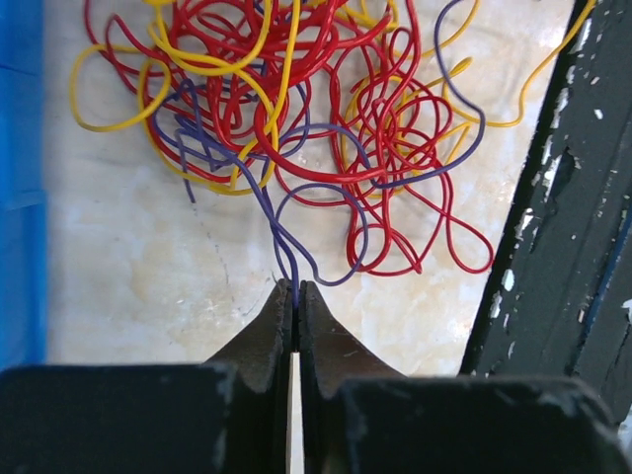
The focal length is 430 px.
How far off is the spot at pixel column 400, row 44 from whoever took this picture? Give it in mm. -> roughly 189 millimetres
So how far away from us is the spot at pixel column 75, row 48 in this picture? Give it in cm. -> roughly 16.5 centimetres
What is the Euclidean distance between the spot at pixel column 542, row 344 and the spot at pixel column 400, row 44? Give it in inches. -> roughly 7.3 inches
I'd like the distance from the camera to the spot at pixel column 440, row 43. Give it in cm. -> roughly 19.5 centimetres
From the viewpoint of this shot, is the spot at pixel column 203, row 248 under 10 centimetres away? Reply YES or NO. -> NO
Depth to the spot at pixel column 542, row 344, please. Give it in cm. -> roughly 25.2 centimetres
